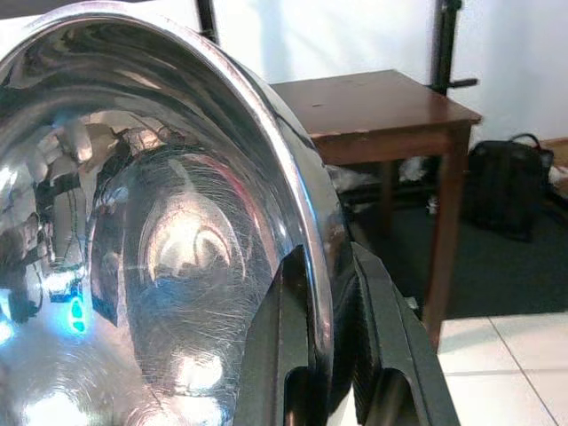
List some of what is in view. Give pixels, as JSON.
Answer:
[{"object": "black bag", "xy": [506, 195]}]

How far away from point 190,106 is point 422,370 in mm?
95

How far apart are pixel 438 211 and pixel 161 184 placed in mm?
694

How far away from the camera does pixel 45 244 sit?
16.3 cm

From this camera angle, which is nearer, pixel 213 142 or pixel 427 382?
pixel 427 382

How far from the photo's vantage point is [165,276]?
0.142m

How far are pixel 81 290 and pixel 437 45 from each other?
1365 millimetres

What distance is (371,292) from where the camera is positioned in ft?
0.255

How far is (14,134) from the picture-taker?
14.5 centimetres

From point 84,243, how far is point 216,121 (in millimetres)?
96

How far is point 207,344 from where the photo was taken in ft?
0.437

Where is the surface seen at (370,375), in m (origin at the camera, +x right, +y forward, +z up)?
(0.016, 0.067, -0.031)

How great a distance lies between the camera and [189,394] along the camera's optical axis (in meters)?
0.135

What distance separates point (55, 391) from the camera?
0.512 feet

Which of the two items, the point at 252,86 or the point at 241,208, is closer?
the point at 252,86

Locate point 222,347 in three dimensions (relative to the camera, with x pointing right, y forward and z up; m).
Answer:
(-0.023, 0.129, -0.051)

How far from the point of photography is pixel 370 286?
0.260 ft

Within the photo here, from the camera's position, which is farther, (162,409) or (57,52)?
(162,409)
